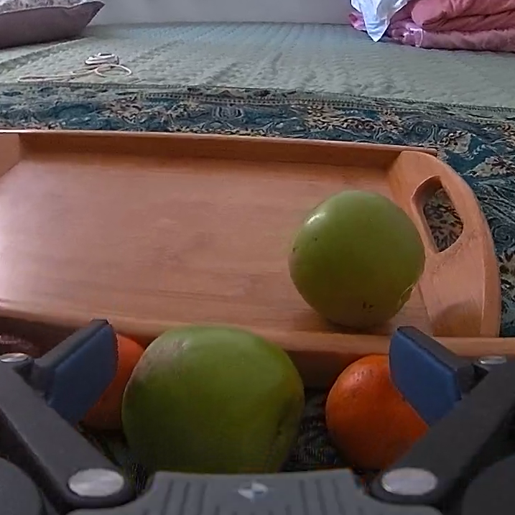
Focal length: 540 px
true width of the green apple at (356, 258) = 55mm
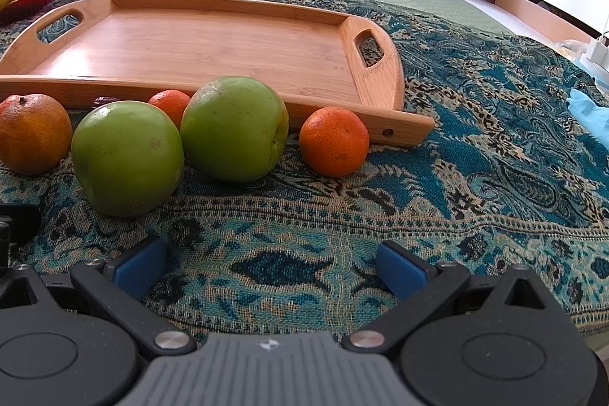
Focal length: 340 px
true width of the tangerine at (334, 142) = 41mm
